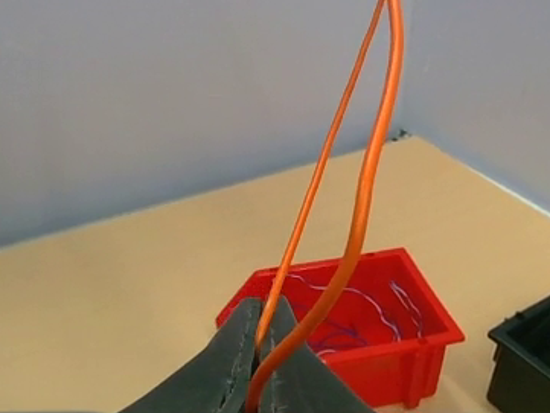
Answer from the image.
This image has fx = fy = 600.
Is the spot at pixel <211, 323> more in the foreground than the spot at pixel <230, 98>? (Y/N)
Y

Estimate how far from the lens the spot at pixel <546, 183> is. (Unit: centimeters) A rough figure will do.
roughly 73 centimeters

depth of the spot at pixel <343, 11>
(Unit: centimeters) A rough figure will do.
roughly 81 centimeters

